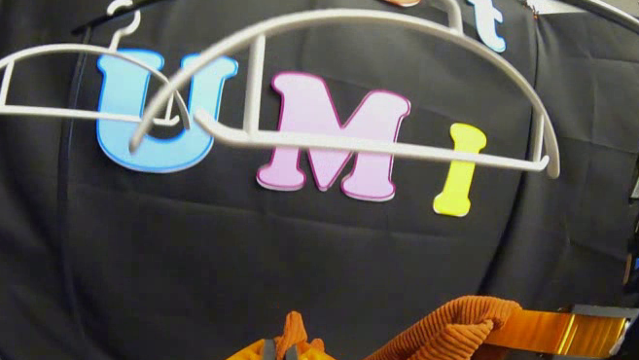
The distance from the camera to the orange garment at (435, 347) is 12.6 centimetres.
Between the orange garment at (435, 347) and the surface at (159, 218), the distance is 64.6 centimetres.
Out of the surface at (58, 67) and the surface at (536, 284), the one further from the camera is the surface at (536, 284).
